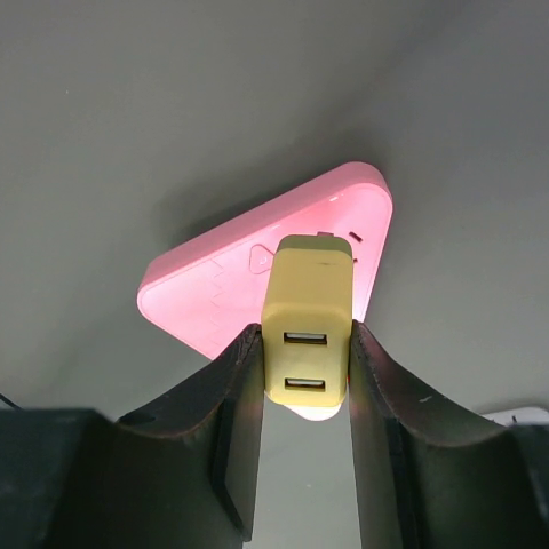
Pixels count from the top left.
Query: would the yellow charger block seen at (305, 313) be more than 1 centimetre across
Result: Yes.
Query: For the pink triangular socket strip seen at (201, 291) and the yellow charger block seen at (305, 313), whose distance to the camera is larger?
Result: The pink triangular socket strip lies farther out.
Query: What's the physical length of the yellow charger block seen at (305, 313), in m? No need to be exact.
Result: It's about 0.05 metres long.
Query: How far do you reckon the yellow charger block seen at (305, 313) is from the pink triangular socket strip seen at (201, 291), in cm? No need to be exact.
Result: My estimate is 11 centimetres.
